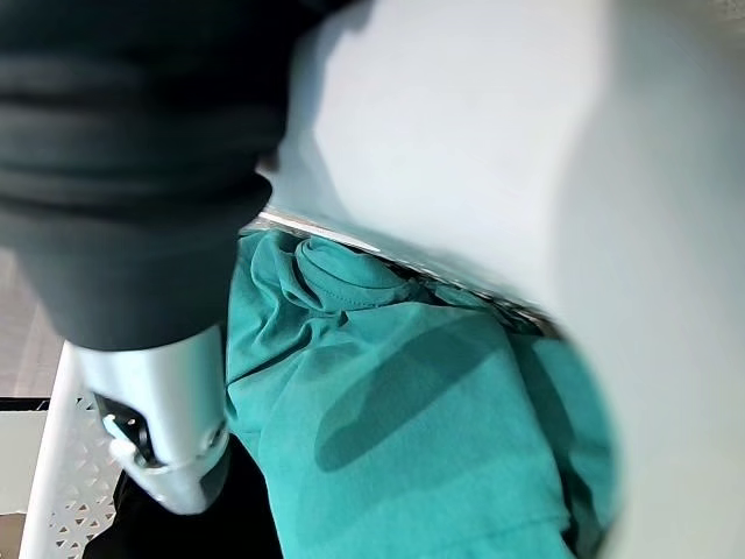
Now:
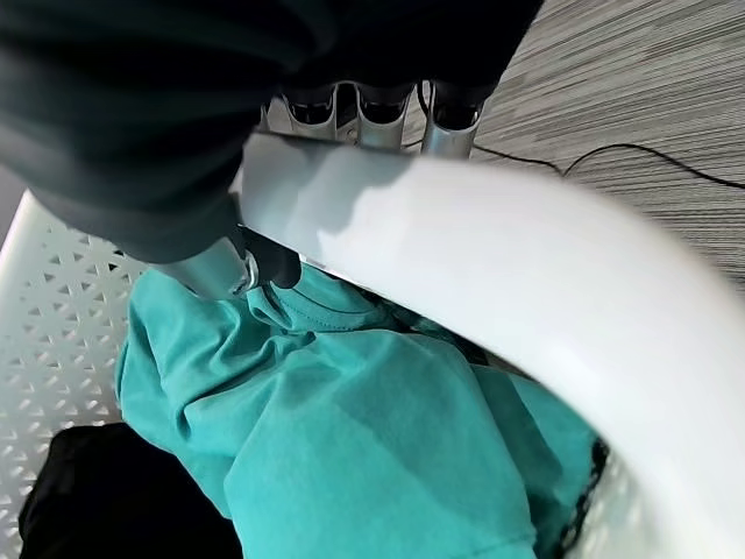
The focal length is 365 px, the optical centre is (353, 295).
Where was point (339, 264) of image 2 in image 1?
moved
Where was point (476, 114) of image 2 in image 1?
out of view
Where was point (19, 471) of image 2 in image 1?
out of view
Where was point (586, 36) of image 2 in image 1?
out of view
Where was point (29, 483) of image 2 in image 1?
out of view
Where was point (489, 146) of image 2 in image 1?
out of view
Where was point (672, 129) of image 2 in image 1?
out of view
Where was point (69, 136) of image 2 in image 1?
on the gripper
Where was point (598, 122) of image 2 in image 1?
out of view
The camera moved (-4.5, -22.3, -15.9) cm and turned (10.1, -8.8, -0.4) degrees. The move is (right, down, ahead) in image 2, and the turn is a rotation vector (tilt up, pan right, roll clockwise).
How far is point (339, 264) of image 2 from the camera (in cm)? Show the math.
Same point in image 1: it moved, so can't triangulate
Depth by eye ≈ 8.3 cm
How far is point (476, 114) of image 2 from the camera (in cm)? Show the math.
Same point in image 1: out of view, so can't triangulate
Depth by eye ≈ 11.4 cm
